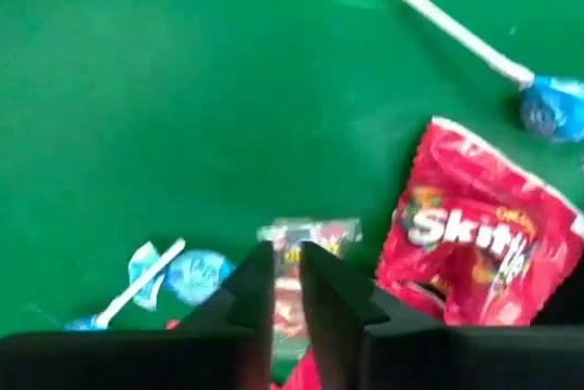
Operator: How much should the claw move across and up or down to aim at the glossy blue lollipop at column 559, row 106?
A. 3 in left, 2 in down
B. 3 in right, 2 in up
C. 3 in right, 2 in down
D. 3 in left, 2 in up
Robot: B.
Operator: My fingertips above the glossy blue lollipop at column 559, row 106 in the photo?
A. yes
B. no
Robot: B.
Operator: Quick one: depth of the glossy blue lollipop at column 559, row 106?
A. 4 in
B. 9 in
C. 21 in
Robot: A.
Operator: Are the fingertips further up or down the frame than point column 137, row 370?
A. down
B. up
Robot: B.
